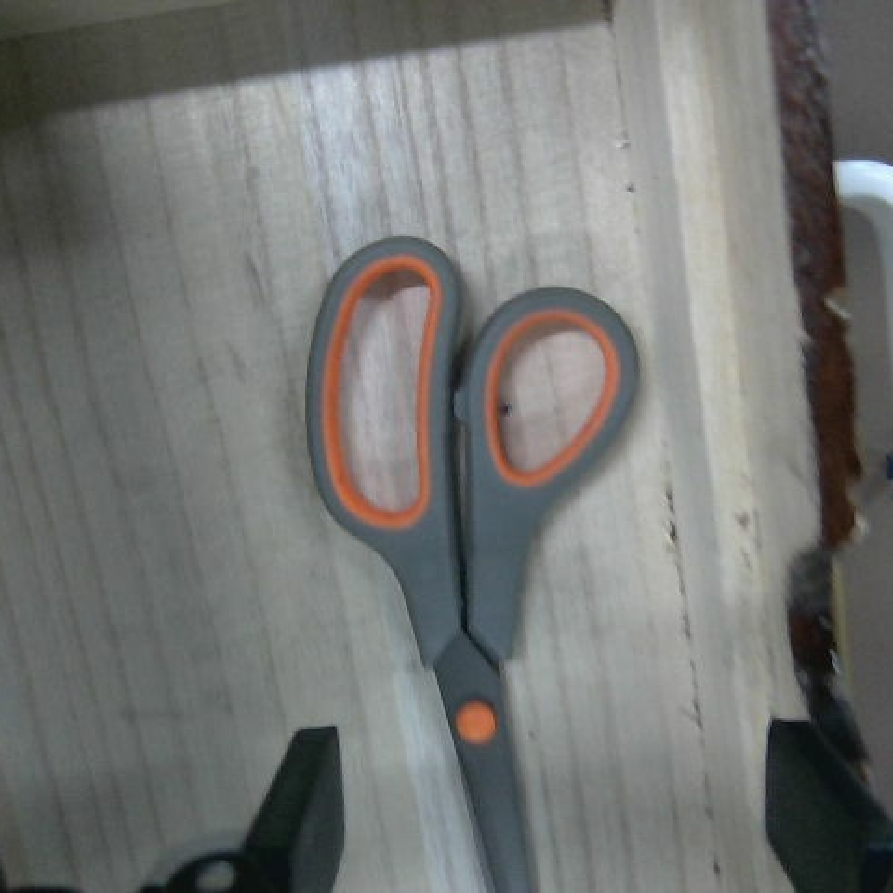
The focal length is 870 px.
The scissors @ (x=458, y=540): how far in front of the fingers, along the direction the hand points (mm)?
55
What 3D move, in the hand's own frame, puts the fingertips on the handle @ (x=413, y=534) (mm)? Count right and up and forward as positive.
-29, 31, 52
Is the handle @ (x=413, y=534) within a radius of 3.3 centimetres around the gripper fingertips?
no
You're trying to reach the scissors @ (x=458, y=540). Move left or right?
left
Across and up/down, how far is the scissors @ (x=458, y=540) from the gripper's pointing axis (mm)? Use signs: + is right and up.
-19, 29
